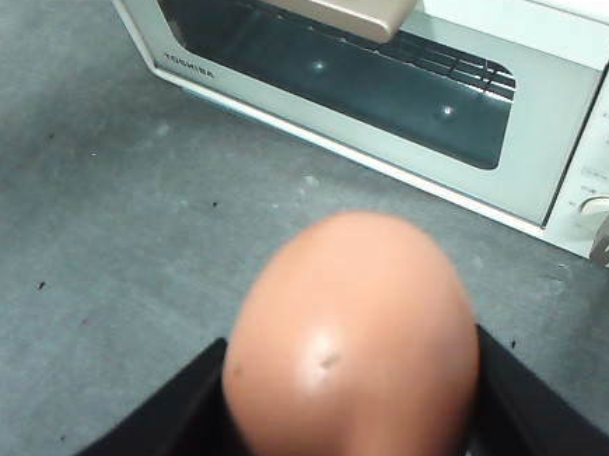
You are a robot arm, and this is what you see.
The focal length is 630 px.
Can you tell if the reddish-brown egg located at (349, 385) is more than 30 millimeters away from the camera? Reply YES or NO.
YES
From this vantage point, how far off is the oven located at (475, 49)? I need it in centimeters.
26.8 centimeters
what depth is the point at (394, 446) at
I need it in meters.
0.084 meters
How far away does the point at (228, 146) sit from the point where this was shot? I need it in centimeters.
46.3 centimeters
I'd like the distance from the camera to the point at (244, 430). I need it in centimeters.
9.2 centimeters
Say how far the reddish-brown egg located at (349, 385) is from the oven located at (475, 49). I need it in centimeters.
21.9 centimeters
